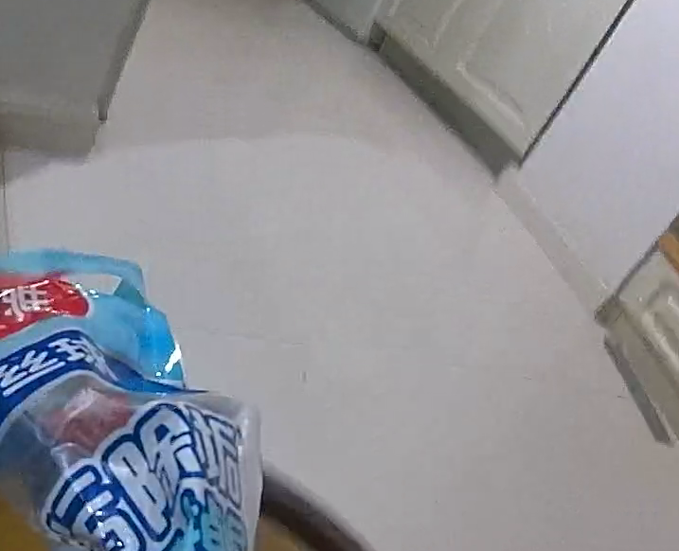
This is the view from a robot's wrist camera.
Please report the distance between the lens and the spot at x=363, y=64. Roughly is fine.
roughly 2121 mm
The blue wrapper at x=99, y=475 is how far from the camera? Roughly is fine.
roughly 112 mm
